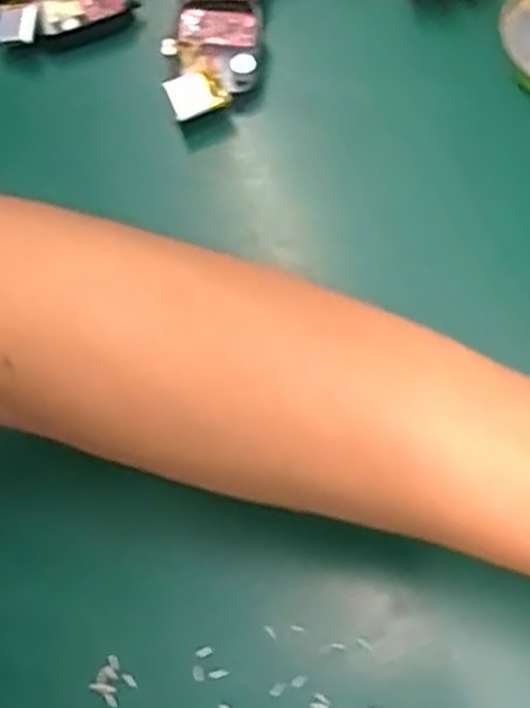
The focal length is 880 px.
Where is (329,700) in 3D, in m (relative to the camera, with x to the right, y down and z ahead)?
(0.020, 0.106, 0.275)

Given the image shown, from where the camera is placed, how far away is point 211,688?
11.07 inches

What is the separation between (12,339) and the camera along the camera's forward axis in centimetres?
21.5

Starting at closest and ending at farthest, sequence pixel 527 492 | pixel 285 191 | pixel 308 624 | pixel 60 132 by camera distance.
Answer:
pixel 527 492
pixel 308 624
pixel 285 191
pixel 60 132

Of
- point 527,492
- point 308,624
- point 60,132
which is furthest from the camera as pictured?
point 60,132

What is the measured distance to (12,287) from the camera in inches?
8.61

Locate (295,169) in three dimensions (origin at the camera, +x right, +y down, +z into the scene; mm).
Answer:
(12, -73, 347)

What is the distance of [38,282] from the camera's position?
0.721 ft

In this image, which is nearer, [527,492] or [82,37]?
[527,492]

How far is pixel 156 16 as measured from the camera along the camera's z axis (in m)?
0.386

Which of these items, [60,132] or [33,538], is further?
[60,132]

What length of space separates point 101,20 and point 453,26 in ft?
0.484

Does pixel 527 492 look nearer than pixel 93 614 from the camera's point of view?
Yes

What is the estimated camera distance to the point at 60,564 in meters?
0.306

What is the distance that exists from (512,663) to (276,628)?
0.240 feet

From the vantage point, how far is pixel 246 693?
0.279 m

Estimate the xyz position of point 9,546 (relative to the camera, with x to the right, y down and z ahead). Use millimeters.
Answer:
(-87, 65, 310)

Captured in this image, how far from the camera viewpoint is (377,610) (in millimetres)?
282

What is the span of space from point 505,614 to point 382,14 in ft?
0.777

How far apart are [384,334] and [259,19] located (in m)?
0.194

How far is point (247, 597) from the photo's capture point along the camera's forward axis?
290 mm

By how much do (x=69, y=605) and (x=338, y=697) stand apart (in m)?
0.093

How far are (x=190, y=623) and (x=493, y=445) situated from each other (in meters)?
0.130
